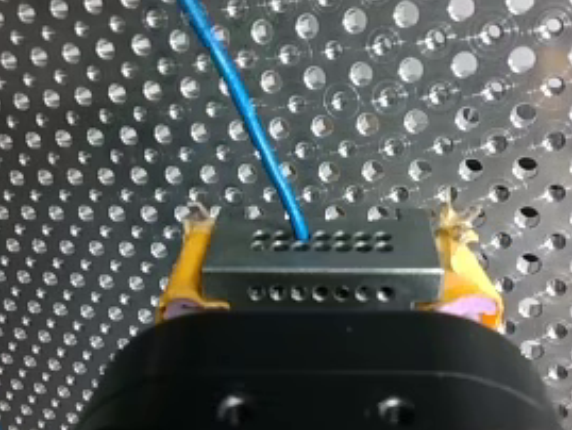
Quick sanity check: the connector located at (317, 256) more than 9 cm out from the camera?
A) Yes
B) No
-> A
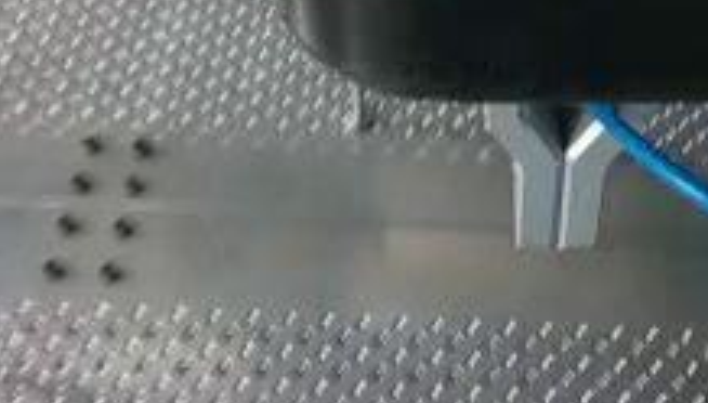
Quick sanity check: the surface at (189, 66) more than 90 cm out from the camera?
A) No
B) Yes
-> A
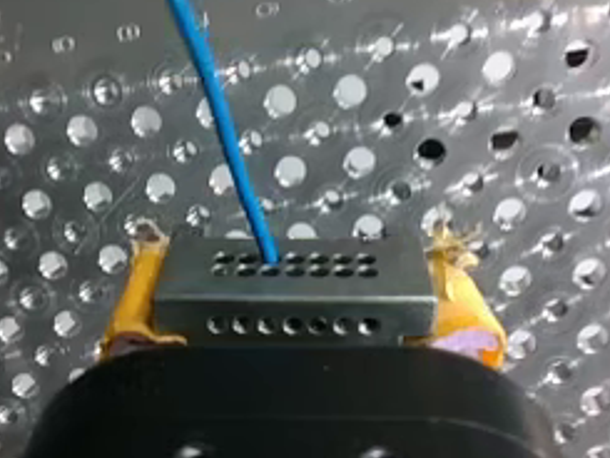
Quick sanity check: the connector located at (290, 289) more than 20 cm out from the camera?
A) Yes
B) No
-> B
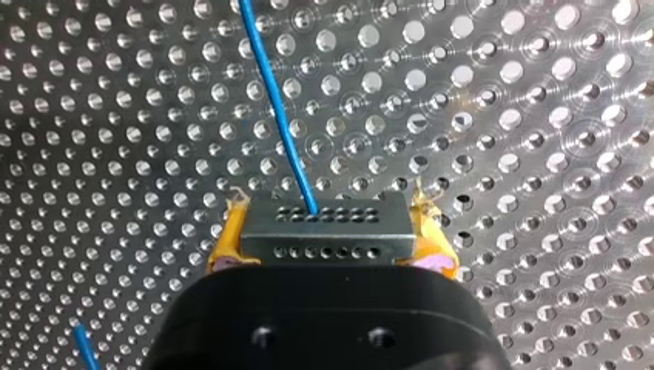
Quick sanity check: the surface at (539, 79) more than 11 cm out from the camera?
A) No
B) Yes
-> B
